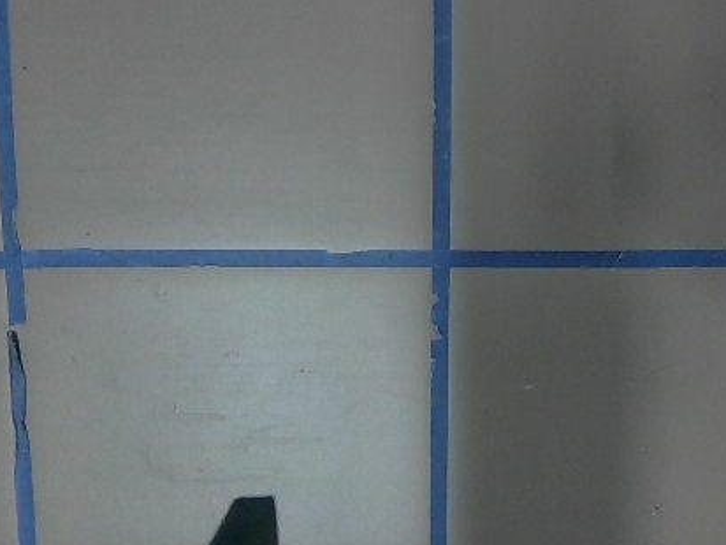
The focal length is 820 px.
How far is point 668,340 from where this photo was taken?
0.453 metres

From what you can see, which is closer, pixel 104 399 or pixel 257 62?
pixel 257 62

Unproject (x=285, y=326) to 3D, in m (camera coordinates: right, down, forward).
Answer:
(-0.044, 0.031, 0.473)

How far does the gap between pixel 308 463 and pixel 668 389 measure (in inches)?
8.39

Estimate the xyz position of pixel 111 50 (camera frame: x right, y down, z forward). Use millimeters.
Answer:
(-138, -123, 459)

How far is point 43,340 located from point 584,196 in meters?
0.320

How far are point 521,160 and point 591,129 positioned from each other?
0.139ft

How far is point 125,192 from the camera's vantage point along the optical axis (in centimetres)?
47.0

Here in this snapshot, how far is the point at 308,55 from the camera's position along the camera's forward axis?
0.449m

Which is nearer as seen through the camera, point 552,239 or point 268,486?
point 552,239

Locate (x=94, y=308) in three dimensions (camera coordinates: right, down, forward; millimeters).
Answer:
(-153, 20, 482)

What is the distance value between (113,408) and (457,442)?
0.201m

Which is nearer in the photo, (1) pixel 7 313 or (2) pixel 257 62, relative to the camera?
(2) pixel 257 62

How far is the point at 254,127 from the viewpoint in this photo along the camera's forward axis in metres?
0.458

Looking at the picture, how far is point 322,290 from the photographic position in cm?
46.7

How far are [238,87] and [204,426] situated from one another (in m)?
0.196

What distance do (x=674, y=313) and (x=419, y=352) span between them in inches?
5.77

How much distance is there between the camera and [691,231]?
443 mm

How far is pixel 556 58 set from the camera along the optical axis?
1.433 ft

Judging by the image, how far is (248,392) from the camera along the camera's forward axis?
48.1cm

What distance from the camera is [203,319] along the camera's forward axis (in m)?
0.477
